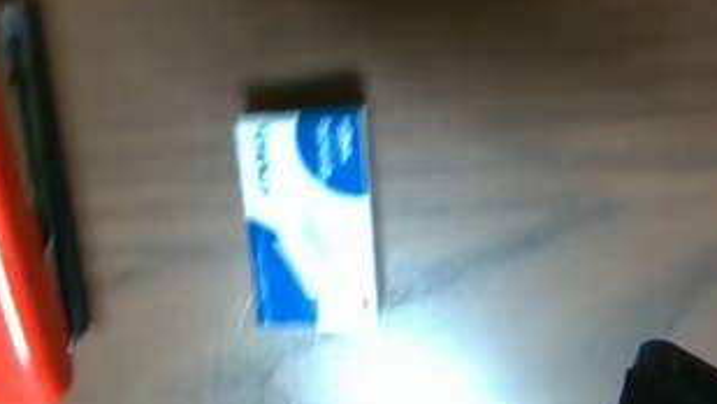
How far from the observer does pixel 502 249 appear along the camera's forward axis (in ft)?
0.629

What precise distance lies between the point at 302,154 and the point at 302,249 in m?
0.023

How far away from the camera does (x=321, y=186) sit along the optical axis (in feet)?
0.574

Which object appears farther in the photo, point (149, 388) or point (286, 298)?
point (149, 388)

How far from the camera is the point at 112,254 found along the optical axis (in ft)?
0.659

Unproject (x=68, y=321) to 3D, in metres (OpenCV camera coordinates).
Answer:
(-0.078, 0.032, 0.199)

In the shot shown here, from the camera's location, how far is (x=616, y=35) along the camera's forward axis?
0.179 meters

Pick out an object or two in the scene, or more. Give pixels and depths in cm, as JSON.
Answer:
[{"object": "small blue-and-white box", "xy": [312, 214], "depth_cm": 17.7}]

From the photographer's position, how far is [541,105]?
184mm

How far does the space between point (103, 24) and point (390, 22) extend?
0.074 m

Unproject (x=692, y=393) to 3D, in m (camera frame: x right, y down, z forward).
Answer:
(0.036, 0.020, 0.087)

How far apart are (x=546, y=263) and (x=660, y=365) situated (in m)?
0.098

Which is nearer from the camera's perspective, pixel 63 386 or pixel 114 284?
pixel 63 386

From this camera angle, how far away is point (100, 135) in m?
0.194

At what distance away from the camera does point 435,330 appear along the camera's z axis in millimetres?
198

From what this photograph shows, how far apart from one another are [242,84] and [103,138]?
0.041 m

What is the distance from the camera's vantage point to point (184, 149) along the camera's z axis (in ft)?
0.633
